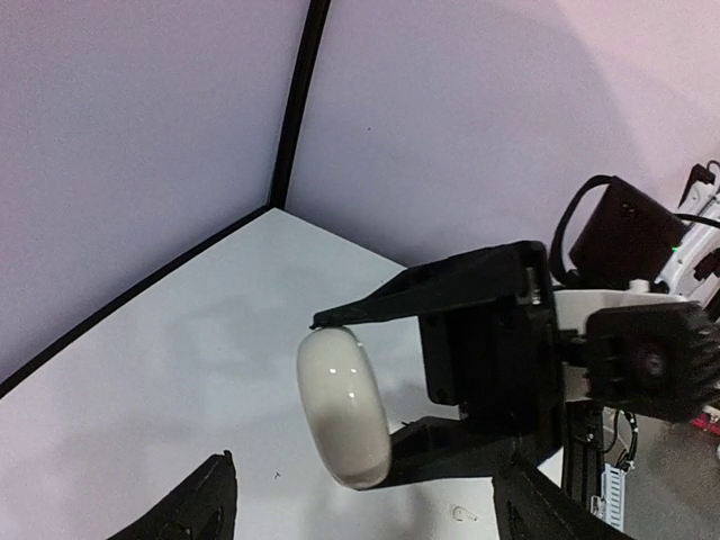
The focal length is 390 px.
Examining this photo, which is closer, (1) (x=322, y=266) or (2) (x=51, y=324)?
(2) (x=51, y=324)

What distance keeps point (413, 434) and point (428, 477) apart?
38 millimetres

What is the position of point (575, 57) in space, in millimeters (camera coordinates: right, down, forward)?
(390, -372, 521)

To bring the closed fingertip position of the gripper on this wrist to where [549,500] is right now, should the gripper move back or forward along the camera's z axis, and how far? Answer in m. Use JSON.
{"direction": "back", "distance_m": 0.028}

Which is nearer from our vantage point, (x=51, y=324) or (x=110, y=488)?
(x=110, y=488)

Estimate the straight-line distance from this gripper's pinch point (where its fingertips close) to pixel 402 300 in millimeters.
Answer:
63

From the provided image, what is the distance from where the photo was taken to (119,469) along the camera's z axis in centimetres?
33.6

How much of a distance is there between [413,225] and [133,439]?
0.656m

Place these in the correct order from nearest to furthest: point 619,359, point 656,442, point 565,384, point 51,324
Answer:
point 619,359
point 565,384
point 51,324
point 656,442

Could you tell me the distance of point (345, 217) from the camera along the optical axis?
87.3 cm

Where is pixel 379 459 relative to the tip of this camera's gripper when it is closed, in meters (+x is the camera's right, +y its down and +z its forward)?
(0.006, 0.001, 0.012)

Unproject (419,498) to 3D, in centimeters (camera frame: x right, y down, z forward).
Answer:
(8.1, 27.0, 40.1)

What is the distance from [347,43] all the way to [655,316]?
757 millimetres

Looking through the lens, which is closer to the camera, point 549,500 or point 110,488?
point 549,500

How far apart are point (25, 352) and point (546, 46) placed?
95.1 centimetres

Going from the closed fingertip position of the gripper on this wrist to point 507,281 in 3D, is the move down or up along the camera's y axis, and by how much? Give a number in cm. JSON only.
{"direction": "up", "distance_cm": 5.0}

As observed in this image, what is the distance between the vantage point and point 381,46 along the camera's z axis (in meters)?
0.654

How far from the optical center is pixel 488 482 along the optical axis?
17.01 inches

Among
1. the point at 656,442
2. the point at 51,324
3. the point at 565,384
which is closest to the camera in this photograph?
the point at 565,384

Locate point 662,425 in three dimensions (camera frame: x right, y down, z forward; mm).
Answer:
(626, 309, 558)

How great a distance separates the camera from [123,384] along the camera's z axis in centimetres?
42.4

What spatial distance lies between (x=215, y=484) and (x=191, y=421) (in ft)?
1.281

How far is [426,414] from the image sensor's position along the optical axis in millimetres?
508

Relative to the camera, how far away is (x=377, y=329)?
62.8 centimetres

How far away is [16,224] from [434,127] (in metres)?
0.696

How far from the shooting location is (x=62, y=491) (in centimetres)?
29.0

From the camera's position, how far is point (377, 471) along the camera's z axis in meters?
0.106
